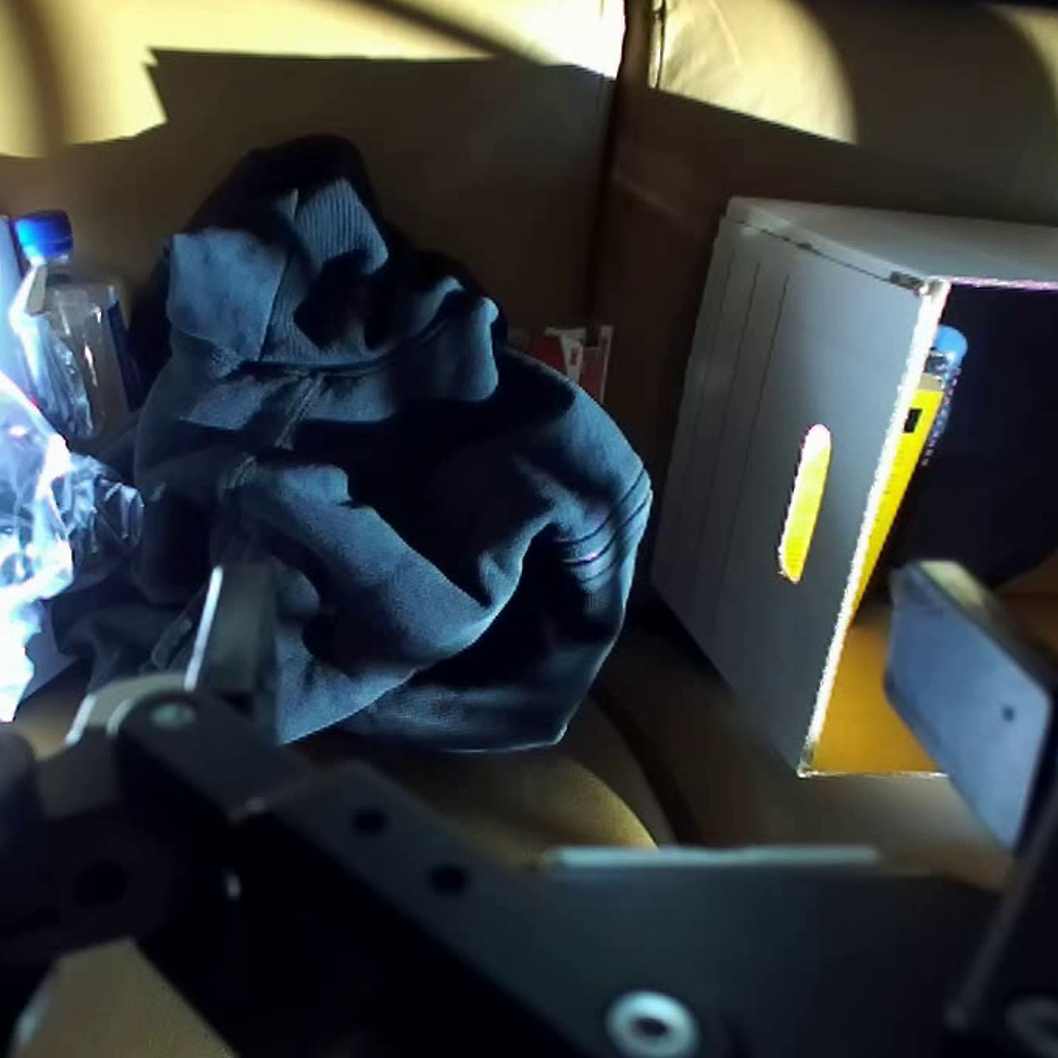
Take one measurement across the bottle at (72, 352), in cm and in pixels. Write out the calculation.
Actual size ≈ 14.6 cm
Edges: (58, 211), (83, 447)
Apparent size = √((83 − 58)² + (447 − 211)²) = 237 px
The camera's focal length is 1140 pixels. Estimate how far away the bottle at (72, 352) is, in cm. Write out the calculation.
Depth = focal length × actual size / apparent size = 1140 × 14.6 / 237 = 70.2 cm
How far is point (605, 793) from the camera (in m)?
0.733
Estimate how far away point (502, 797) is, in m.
0.720
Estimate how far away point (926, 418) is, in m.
0.830
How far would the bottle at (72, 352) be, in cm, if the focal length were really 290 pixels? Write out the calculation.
Depth = focal length × actual size / apparent size = 290 × 14.6 / 237 = 17.9 cm
